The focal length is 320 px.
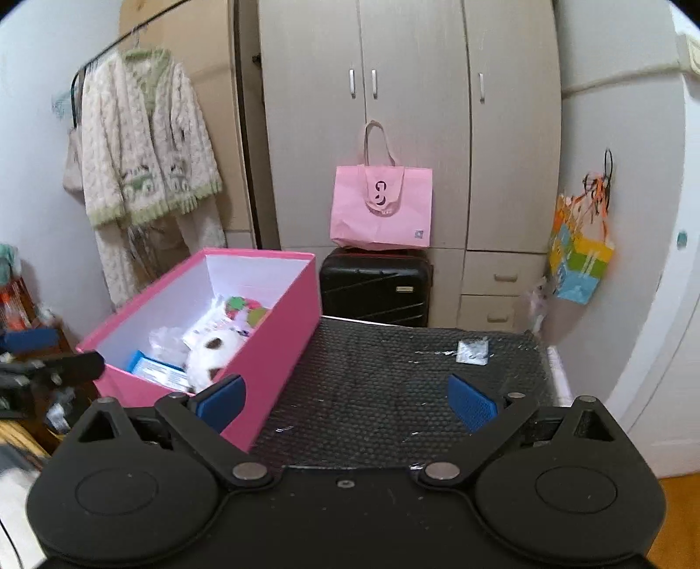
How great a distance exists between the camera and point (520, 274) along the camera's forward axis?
1.135 metres

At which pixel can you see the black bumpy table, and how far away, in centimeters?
(394,385), 37.9 centimeters

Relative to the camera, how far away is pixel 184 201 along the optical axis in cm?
105.6

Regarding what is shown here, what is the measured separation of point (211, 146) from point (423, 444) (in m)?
1.328

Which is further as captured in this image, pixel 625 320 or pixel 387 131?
pixel 387 131

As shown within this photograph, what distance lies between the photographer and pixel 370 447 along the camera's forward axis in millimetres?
304

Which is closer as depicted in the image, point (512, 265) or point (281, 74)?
point (281, 74)

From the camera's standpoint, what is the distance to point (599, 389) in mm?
647

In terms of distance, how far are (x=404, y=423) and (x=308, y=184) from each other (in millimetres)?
957

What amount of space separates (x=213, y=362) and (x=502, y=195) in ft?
3.508

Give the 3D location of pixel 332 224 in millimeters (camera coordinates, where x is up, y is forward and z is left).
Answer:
(251, 1005, 40)

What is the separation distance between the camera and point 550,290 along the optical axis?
1043mm

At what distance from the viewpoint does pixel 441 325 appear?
1.303 meters

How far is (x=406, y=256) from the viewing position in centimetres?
102.3

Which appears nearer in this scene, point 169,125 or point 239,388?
point 239,388

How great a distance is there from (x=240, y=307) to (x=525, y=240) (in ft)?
3.428

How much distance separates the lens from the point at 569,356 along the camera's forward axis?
2.832 ft

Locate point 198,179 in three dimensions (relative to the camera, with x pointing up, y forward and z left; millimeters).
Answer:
(470, 1075, 548)
